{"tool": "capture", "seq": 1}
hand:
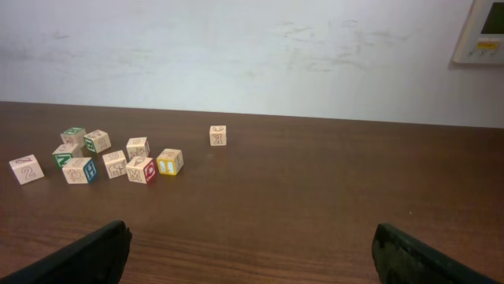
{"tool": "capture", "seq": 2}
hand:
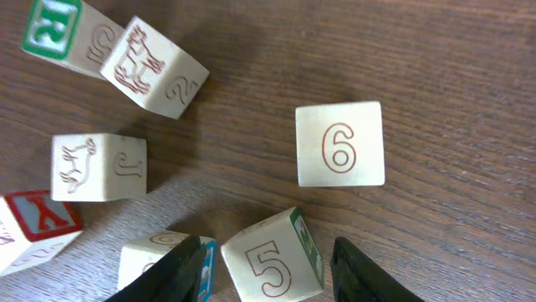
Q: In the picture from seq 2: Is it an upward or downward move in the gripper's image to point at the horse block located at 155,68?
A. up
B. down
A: A. up
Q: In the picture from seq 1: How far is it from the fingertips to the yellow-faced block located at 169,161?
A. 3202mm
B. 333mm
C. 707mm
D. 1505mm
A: B. 333mm
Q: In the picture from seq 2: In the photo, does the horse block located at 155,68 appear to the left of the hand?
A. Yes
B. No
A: A. Yes
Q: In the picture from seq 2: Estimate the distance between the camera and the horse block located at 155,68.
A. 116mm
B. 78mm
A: A. 116mm
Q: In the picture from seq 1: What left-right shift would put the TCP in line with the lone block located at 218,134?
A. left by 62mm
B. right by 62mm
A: A. left by 62mm
